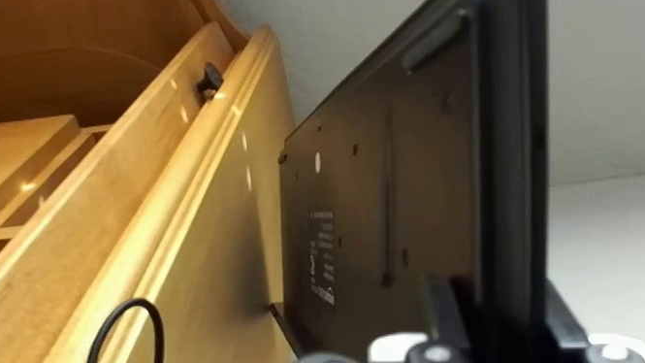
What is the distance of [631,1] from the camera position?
0.817 meters

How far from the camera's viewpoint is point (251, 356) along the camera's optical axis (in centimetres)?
50.8

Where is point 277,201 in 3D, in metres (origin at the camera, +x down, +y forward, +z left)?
(0.020, 0.678, 0.042)

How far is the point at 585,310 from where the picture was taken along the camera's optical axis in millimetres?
683

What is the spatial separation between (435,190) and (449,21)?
0.037 metres

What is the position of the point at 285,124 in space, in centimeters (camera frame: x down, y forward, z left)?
(-6.1, 78.9, 4.0)

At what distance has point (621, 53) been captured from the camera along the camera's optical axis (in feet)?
2.768

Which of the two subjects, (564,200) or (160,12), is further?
(564,200)

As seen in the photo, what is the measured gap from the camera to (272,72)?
29.87 inches

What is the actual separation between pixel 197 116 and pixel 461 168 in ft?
1.579

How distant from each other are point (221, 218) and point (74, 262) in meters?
0.127

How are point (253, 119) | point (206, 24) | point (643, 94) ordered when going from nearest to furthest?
point (253, 119) < point (206, 24) < point (643, 94)

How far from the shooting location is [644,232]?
0.789 metres

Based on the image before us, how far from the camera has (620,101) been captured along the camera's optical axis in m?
0.868

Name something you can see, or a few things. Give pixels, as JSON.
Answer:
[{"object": "keyboard", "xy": [385, 189]}]

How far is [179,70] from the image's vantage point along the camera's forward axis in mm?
617

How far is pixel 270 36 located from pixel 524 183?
27.80 inches

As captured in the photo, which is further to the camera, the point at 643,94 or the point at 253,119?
the point at 643,94
